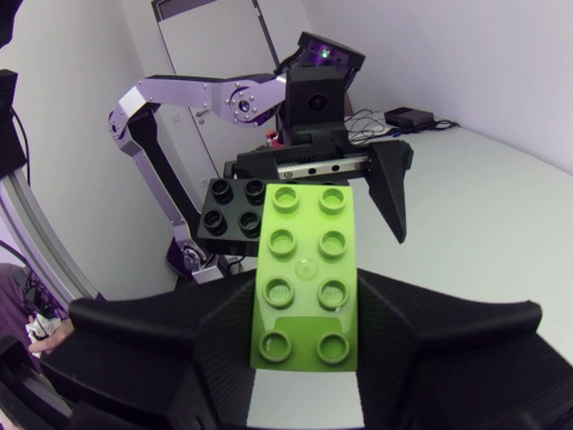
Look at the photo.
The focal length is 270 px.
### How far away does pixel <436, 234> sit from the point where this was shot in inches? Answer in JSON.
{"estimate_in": 19.0}

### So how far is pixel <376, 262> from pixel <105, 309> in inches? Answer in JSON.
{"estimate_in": 19.6}

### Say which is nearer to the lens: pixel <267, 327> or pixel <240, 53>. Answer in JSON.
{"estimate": "pixel <267, 327>"}

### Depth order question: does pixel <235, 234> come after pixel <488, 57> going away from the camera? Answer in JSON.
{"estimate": false}

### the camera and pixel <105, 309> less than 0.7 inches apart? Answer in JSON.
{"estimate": false}

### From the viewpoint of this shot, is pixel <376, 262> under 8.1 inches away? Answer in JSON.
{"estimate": false}

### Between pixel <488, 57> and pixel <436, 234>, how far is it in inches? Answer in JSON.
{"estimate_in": 23.6}

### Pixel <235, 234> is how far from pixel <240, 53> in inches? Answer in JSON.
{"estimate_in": 105.6}

